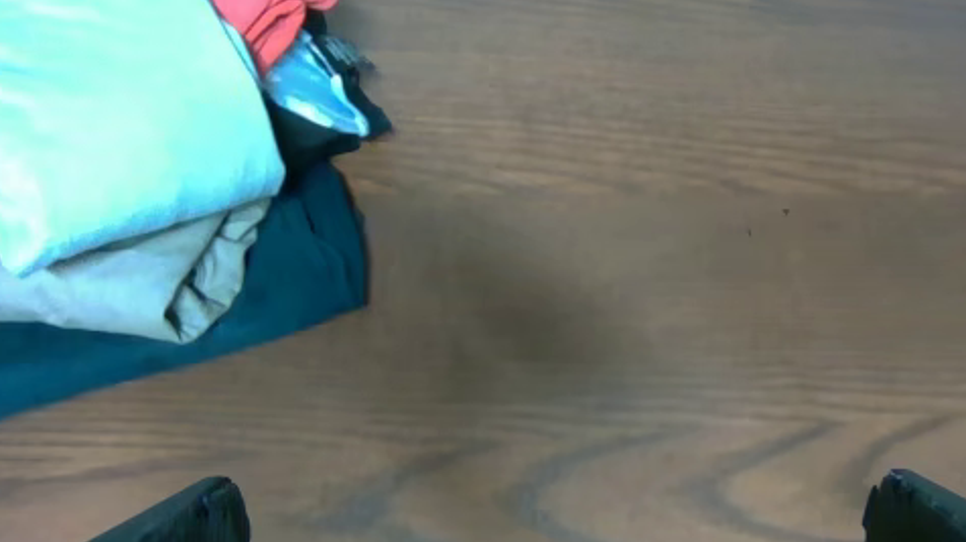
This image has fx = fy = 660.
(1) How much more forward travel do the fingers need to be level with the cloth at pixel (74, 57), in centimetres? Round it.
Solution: Looks like 26 centimetres.
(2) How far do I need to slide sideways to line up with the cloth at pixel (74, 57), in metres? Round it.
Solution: Roughly 0.24 metres left.
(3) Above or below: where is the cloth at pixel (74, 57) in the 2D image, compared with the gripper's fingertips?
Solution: The cloth at pixel (74, 57) appears above the gripper's fingertips in the 2D image.
